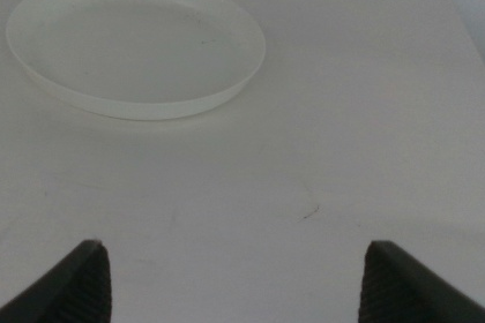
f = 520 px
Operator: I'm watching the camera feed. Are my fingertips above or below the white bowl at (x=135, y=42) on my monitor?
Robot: below
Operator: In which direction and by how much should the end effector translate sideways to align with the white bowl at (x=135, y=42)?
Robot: 68 millimetres left
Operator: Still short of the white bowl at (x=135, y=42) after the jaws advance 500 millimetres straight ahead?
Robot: no
